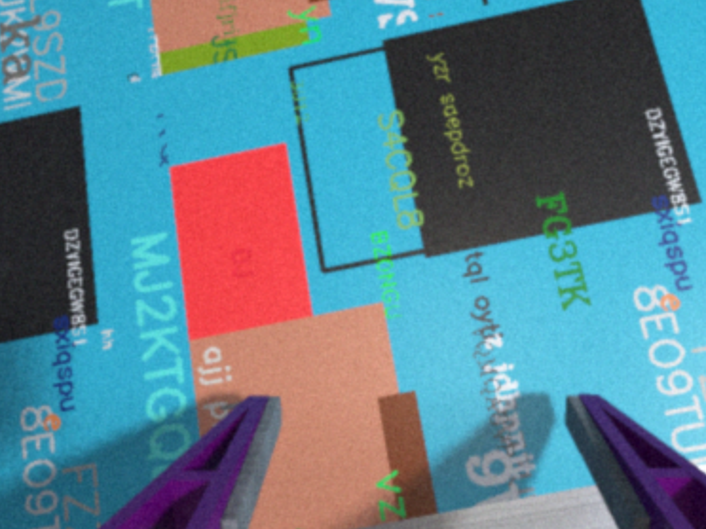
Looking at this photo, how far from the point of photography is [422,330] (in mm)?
140

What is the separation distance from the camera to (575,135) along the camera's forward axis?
14.3cm

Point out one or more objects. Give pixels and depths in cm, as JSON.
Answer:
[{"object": "book", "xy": [452, 158], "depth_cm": 14.7}]

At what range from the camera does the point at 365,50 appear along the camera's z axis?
0.155 meters

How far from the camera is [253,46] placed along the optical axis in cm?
16.0
